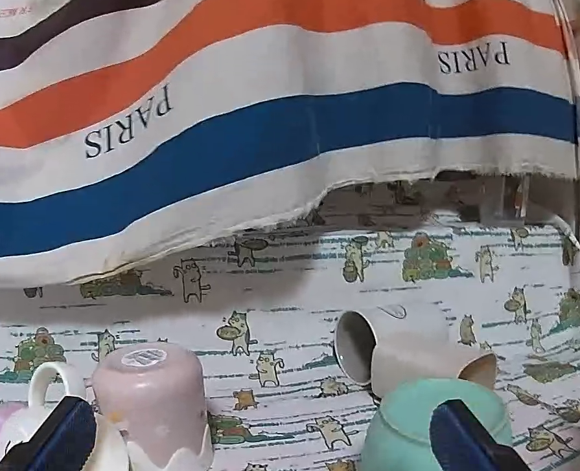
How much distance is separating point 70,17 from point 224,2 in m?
0.192

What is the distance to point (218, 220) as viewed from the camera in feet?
1.154

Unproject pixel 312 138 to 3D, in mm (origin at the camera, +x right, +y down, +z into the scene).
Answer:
(22, -94, 380)

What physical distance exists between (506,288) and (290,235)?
31.7 cm

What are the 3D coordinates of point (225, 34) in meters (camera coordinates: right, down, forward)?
(-0.058, -0.197, 0.348)

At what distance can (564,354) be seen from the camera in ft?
1.448

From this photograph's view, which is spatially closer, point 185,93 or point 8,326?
point 185,93

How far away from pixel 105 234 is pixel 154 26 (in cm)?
24.5

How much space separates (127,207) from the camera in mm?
365

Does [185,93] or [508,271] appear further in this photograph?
[508,271]

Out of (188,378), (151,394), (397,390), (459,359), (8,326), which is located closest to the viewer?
(397,390)

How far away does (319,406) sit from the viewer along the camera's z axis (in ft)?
1.165

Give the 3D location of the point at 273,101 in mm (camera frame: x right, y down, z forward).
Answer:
(-14, -123, 351)

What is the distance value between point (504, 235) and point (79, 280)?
544 millimetres

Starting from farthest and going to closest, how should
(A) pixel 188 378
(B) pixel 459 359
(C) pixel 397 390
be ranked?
(B) pixel 459 359
(A) pixel 188 378
(C) pixel 397 390

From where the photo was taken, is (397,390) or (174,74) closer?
(397,390)

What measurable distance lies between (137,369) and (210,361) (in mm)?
194

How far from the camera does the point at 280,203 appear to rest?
360 mm

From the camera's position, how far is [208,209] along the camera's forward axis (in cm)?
34.9

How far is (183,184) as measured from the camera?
0.346 m

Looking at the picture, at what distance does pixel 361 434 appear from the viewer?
303 mm

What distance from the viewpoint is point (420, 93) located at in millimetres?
412

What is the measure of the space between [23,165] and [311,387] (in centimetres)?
40.5
